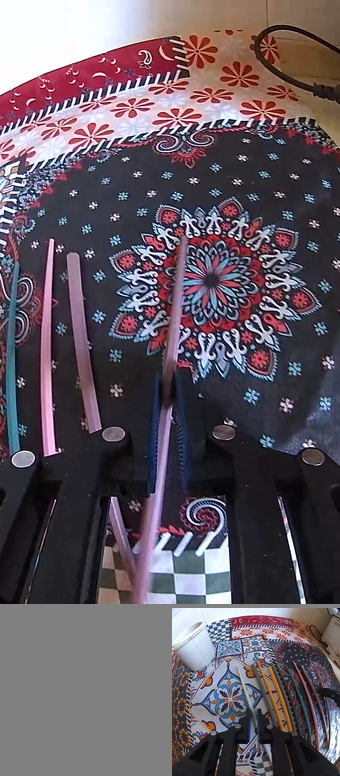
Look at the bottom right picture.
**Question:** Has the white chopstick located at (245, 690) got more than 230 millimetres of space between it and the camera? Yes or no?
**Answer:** No.

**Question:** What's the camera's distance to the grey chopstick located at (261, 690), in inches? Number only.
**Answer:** 5.4

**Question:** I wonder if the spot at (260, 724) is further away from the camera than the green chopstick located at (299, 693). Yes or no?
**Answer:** No.

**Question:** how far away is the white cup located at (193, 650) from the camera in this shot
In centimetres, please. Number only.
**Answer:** 9.6

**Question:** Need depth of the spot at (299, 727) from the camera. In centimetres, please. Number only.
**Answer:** 11.8

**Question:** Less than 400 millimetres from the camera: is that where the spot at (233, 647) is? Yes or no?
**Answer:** Yes.

